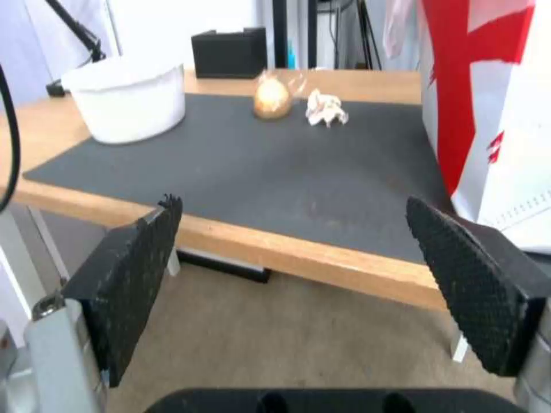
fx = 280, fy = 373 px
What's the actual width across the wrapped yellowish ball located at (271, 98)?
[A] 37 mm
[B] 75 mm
B
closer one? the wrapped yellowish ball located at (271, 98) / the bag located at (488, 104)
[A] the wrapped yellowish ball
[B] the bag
B
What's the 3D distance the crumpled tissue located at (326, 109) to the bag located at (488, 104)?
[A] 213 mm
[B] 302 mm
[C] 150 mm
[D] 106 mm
B
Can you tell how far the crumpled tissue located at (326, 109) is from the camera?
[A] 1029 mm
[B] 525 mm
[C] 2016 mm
B
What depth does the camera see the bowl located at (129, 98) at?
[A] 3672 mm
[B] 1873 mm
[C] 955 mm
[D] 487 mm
D
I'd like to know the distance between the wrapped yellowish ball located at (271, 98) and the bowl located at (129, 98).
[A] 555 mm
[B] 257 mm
B
